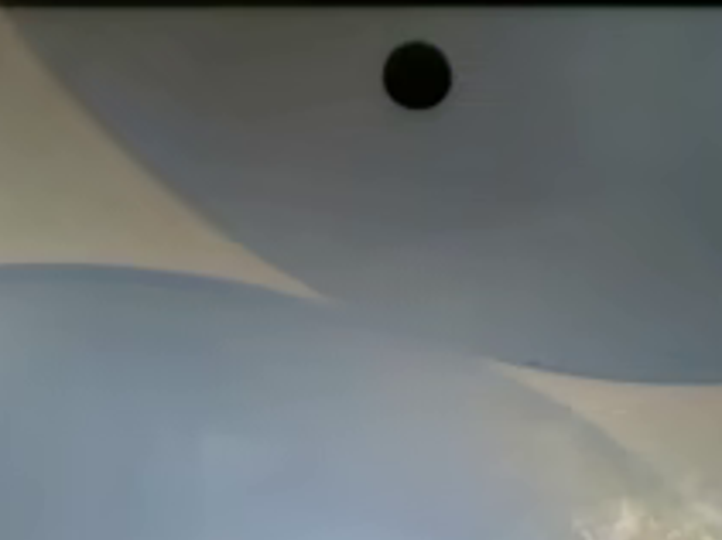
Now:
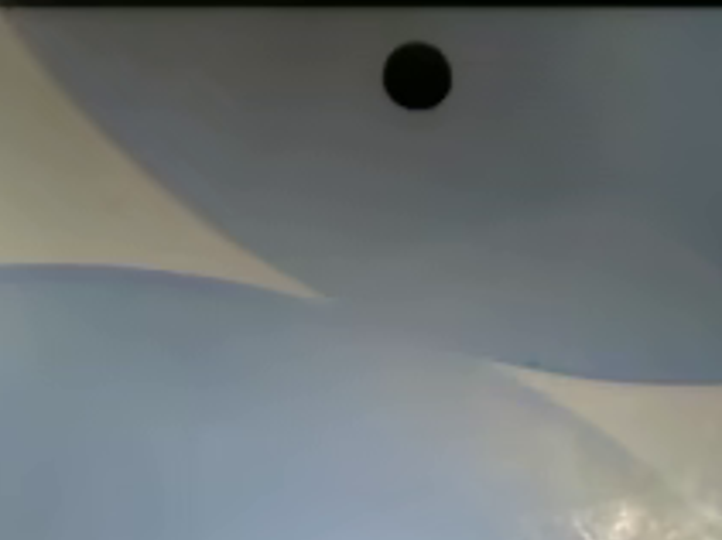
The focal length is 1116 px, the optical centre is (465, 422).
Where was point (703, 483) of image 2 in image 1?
moved
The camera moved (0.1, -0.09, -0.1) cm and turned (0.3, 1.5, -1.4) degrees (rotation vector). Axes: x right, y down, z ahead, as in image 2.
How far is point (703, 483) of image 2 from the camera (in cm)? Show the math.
In image 1: it moved, so can't triangulate
Depth: about 7.3 cm
